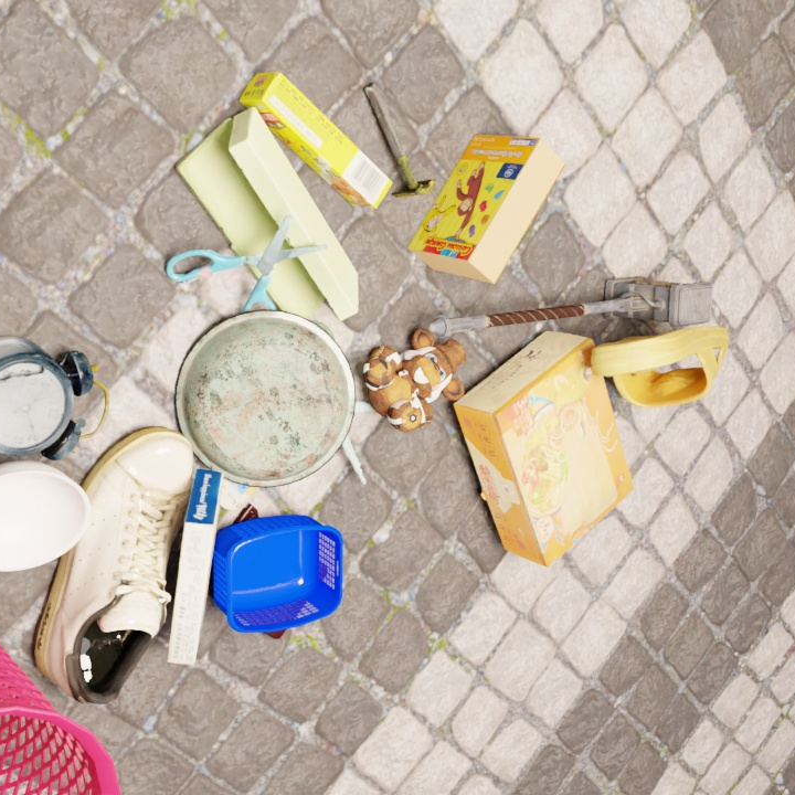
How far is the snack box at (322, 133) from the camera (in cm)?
85.8
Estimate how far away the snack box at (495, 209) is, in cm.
92.9
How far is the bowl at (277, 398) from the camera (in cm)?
86.3
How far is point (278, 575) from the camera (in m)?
0.892
